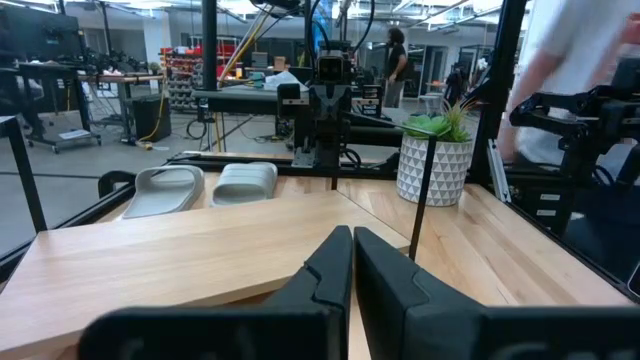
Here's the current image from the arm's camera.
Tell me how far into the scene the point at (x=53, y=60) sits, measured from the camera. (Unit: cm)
329.7

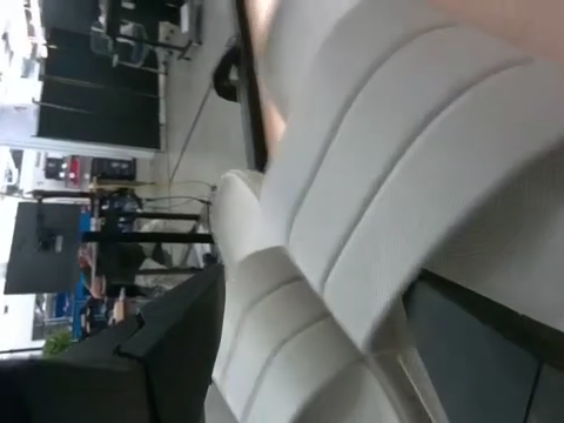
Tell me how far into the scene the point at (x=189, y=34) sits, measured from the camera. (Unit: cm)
400.2

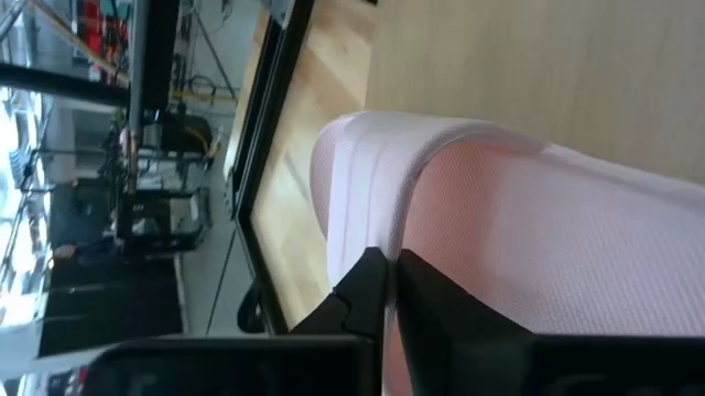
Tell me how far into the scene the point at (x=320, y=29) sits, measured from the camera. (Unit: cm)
37.2

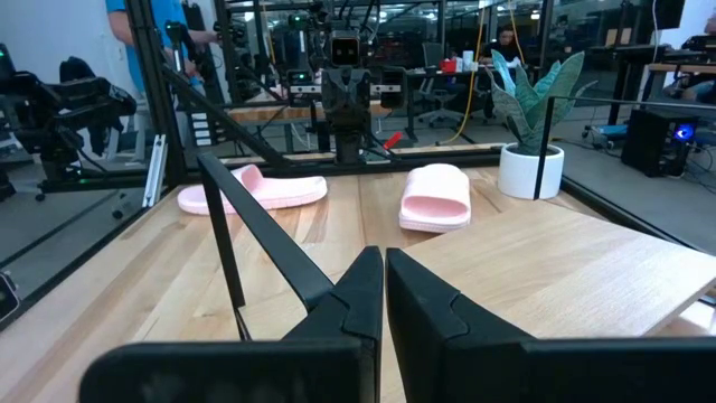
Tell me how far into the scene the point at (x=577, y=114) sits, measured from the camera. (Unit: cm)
492.4

